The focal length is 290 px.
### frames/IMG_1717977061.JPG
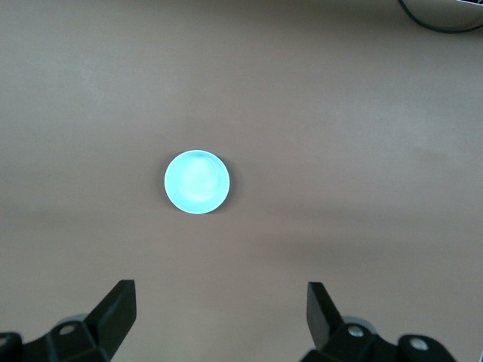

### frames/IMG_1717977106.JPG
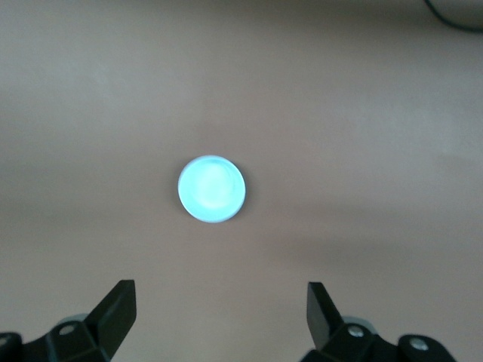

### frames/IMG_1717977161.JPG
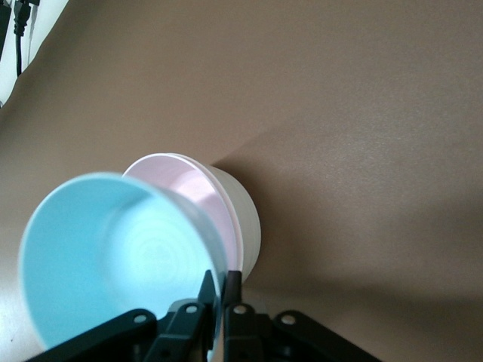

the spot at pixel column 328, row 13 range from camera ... 18.8 centimeters
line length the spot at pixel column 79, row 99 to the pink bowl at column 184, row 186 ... 23.0 centimeters
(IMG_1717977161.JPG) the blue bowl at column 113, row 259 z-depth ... 19.0 centimeters
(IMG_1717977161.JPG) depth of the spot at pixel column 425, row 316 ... 15.9 centimeters
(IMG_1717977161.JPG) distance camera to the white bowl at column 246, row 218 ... 19.9 centimeters
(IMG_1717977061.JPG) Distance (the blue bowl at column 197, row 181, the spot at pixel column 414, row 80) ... 47.2 centimeters
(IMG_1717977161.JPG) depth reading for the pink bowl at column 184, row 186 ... 24.3 centimeters
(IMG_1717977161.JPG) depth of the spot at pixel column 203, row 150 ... 24.9 centimeters
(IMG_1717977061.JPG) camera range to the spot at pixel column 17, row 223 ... 57.2 centimeters
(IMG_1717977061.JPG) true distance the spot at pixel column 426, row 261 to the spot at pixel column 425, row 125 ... 29.6 centimeters
